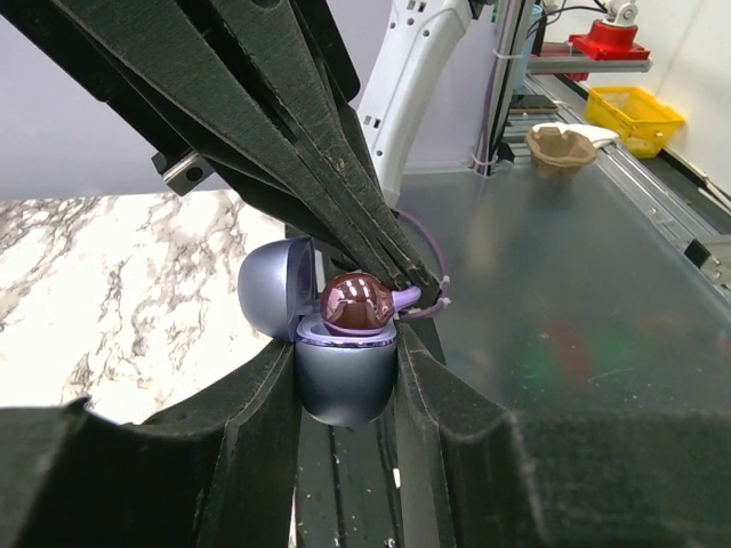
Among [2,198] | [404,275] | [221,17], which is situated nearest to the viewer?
[221,17]

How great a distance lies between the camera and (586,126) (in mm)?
853

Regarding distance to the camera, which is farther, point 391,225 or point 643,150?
point 643,150

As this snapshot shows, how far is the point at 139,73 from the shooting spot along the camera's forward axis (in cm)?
9.9

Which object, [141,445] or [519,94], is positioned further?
[519,94]

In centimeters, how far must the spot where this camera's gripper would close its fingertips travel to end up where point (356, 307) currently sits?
4.0

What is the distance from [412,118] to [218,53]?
1.065 feet

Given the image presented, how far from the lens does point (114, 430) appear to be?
3.4cm

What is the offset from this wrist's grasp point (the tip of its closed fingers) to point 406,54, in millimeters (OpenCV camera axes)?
(39, -215, 238)

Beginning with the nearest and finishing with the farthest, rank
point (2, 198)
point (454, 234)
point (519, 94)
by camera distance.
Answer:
point (454, 234) < point (2, 198) < point (519, 94)

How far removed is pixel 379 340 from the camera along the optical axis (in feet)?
0.363

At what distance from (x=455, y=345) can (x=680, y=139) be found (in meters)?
2.620

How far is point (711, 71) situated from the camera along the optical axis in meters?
2.185

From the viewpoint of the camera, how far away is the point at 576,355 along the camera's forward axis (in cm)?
48.1

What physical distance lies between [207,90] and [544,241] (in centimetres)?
58.9

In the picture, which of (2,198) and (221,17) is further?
(2,198)

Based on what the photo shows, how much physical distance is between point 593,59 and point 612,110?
1549 mm

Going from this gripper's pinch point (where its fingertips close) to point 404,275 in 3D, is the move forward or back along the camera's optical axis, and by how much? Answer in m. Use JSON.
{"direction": "back", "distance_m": 0.027}

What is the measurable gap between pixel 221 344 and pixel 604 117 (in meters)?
2.705

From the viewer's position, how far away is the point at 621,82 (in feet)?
8.974

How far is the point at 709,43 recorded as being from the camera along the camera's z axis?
218.3 cm

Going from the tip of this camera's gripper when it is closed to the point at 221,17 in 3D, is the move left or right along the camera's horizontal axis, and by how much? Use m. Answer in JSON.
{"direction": "left", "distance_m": 0.027}

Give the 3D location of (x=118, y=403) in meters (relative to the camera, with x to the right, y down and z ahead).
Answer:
(-0.236, 0.117, 0.418)

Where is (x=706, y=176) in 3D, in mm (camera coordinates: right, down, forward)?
(1717, -524, 2247)

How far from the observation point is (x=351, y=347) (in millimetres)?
109

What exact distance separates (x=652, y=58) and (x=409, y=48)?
288.1cm

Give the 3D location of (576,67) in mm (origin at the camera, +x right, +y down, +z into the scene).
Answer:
(531, -541, 1133)
